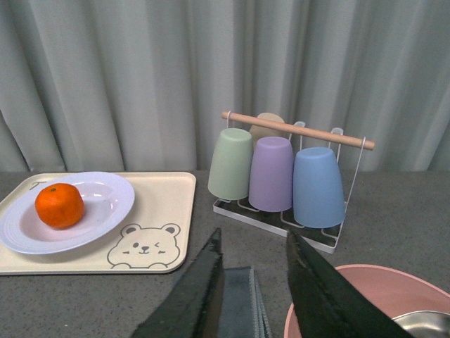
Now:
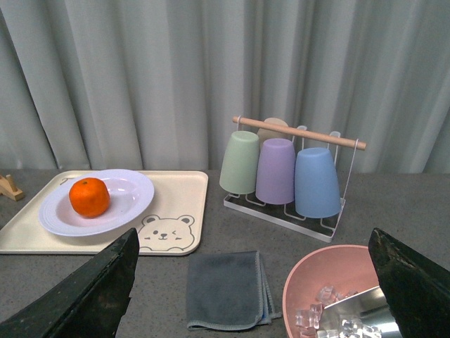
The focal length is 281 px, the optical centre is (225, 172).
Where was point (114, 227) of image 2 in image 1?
[88, 241]
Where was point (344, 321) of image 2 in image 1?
out of view
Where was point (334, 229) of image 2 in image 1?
[336, 237]
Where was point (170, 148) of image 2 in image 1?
[153, 147]
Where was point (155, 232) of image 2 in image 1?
[136, 245]
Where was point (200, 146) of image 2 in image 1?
[187, 144]
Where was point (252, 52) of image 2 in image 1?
[243, 38]
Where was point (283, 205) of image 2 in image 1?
[280, 212]
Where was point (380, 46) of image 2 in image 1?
[384, 31]
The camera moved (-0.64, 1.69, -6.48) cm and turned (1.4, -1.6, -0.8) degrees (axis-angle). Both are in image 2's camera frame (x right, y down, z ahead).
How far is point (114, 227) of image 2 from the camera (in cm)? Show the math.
In image 1: (88, 241)
Lens distortion: small
Corrected for the turn = (88, 241) rotated by (-1.4, 1.6, 0.8) degrees = (96, 246)
Disparity in y = 246 - 227 = 19 px
Pixels from centre = 246 - 172 = 74 px
Depth = (focal length * move down - pixels from centre * move ahead) / disparity = (281 * 1.69 - 74 * (-6.48)) / 19 = (474.89 - (-479.52)) / 19 = 954.41 / 19 = 50.2 cm
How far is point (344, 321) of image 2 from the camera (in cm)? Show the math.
In image 1: out of view, so can't triangulate
Estimated depth ≈ 32.9 cm
